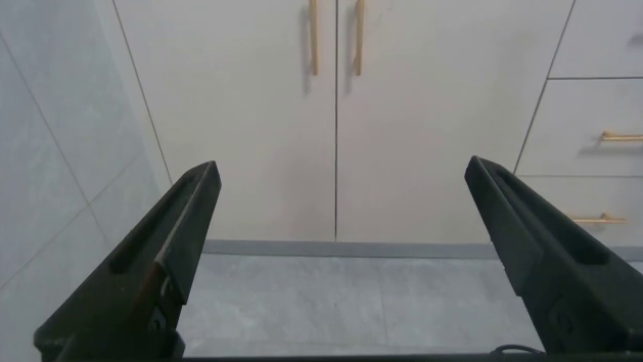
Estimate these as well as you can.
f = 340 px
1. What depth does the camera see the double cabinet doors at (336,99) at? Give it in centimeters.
67.3 centimeters
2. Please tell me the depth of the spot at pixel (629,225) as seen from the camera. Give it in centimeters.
83.6 centimeters
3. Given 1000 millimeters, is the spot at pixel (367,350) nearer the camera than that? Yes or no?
yes
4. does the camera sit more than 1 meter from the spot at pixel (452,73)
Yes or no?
no
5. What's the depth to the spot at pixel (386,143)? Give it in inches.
28.5 inches
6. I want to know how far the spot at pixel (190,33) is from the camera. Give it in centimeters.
61.2 centimeters
